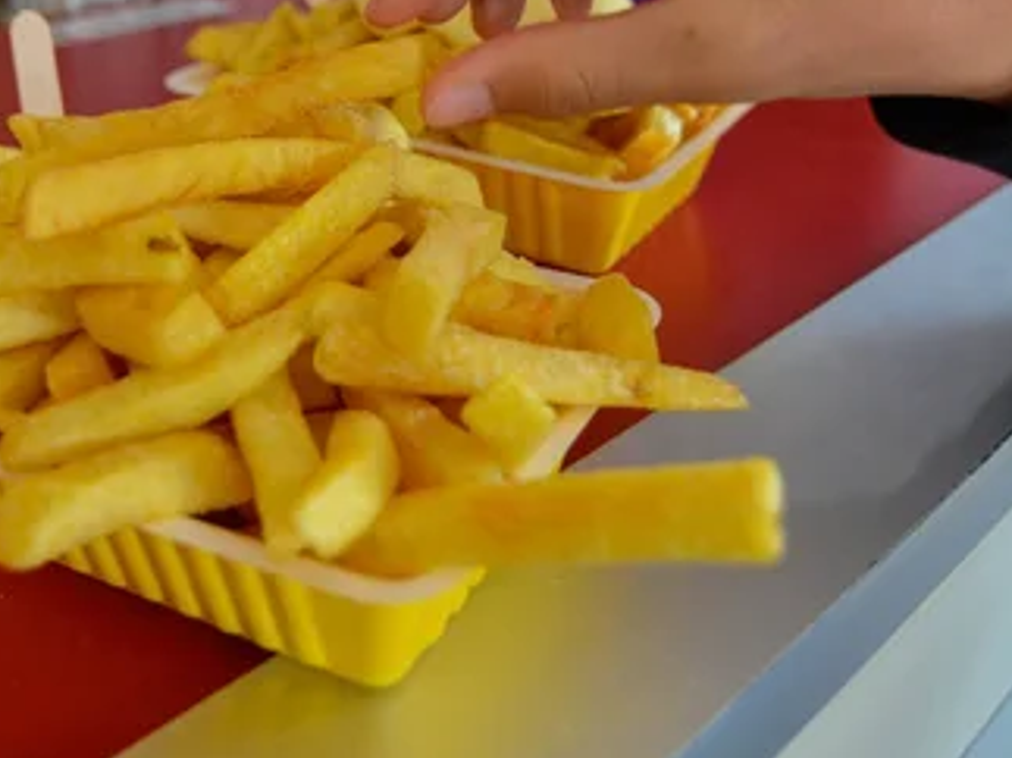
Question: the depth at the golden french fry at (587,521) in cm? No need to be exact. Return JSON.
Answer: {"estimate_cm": 28}

